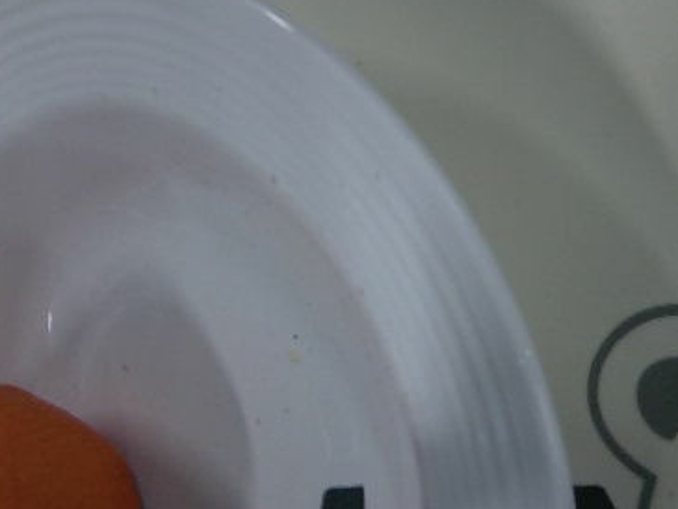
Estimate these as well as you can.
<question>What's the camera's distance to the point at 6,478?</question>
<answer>19.5 cm</answer>
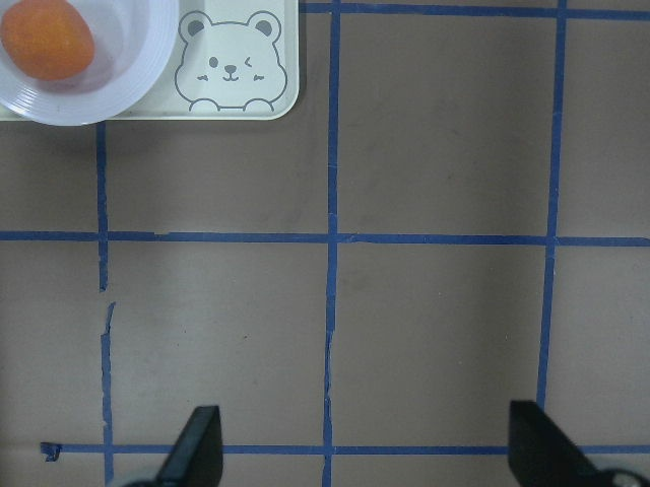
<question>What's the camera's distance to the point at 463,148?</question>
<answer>50.0 cm</answer>
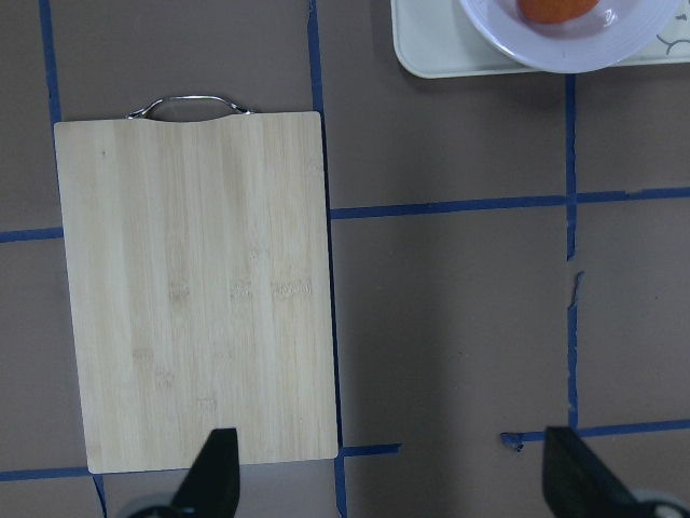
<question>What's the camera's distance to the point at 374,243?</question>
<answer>48.2 cm</answer>
